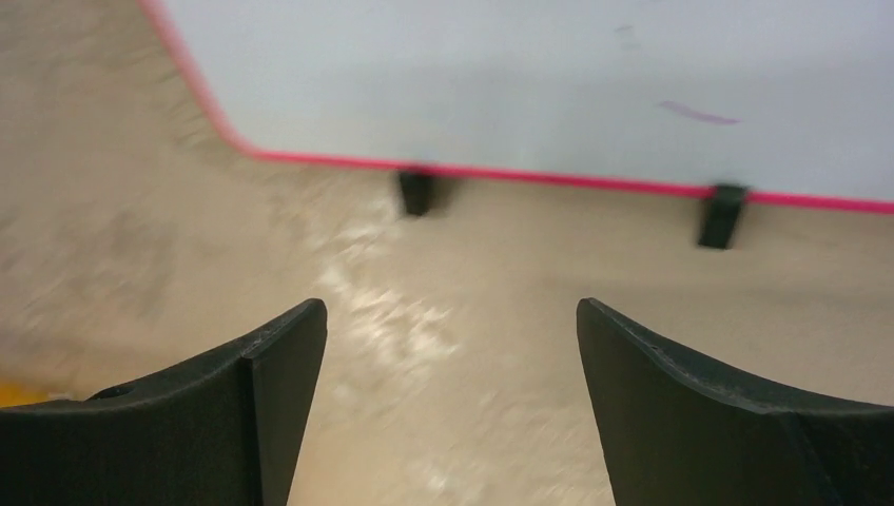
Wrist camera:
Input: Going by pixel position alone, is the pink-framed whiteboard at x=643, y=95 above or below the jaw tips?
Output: Above.
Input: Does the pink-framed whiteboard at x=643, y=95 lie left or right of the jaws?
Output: Right.
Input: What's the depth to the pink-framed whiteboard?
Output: Approximately 18.1cm.
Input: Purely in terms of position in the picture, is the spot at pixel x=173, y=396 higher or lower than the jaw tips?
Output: Lower.
